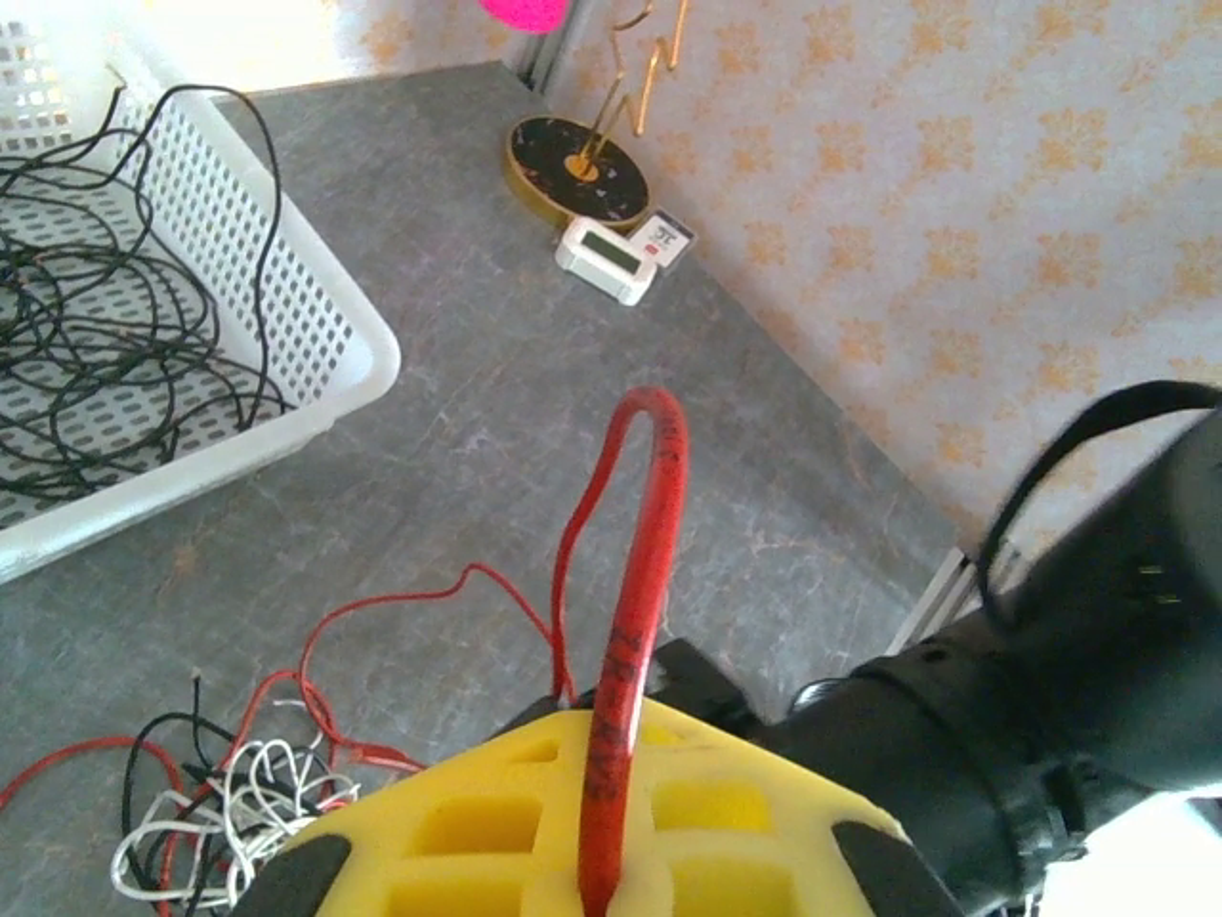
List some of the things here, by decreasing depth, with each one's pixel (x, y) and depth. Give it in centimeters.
- round black gold stand: [543, 153], 73.5 cm
- white digital timer: [594, 253], 68.0 cm
- white plastic basket: [62, 62], 48.5 cm
- black cable: [111, 360], 45.8 cm
- white cable: [268, 791], 38.0 cm
- black cable: [142, 877], 34.1 cm

